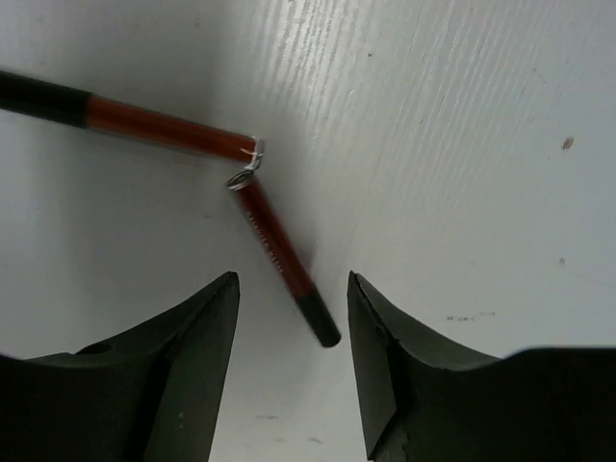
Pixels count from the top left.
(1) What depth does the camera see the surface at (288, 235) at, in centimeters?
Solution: 18 cm
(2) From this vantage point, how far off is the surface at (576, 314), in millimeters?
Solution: 244 mm
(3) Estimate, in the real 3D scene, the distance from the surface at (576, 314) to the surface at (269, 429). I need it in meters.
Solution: 0.21 m
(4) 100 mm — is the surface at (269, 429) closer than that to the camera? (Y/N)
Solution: N
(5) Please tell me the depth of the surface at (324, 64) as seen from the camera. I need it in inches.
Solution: 6 in
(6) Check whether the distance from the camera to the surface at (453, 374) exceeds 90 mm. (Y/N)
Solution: N
